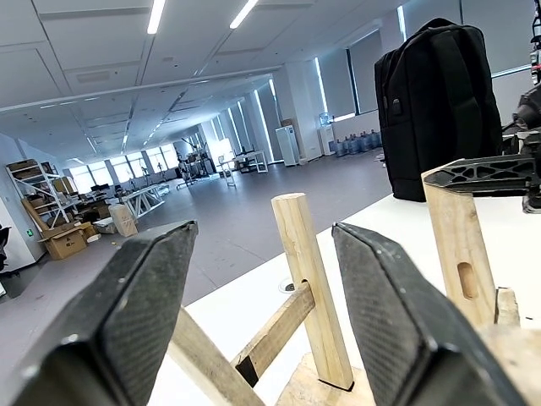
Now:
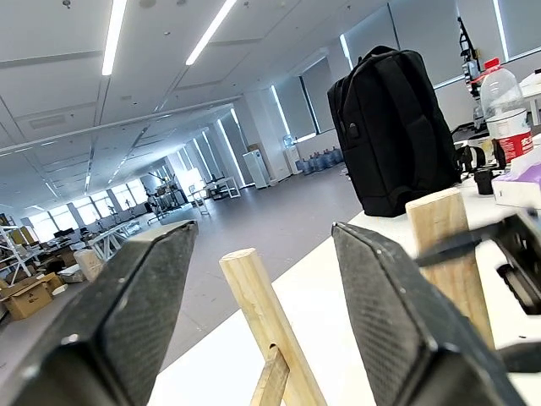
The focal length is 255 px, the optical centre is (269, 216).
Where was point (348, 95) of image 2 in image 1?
[397, 67]
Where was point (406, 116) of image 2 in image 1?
[455, 96]
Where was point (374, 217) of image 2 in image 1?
[401, 201]
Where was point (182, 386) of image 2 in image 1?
[201, 322]
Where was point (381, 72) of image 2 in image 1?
[436, 46]
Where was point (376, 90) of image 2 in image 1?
[427, 66]
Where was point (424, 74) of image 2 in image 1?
[482, 54]
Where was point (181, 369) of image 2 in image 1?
[202, 308]
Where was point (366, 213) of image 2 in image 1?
[395, 196]
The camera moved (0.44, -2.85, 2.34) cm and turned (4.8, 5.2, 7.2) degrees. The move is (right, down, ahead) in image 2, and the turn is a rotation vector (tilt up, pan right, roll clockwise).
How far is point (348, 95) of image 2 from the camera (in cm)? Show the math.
Same point in image 1: (397, 67)
Lens distortion: small
Without the rotation = (397, 67) rotated by (-4.8, -5.2, -7.2) degrees = (348, 87)
Parallax in y = 87 - 95 = -8 px, too small to triangulate
Depth by eye ~ 67.4 cm
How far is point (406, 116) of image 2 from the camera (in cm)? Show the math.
Same point in image 1: (455, 96)
Lens distortion: small
Without the rotation = (455, 96) rotated by (-4.8, -5.2, -7.2) degrees = (402, 108)
Parallax in y = 108 - 116 = -8 px, too small to triangulate
Depth by eye ~ 64.5 cm
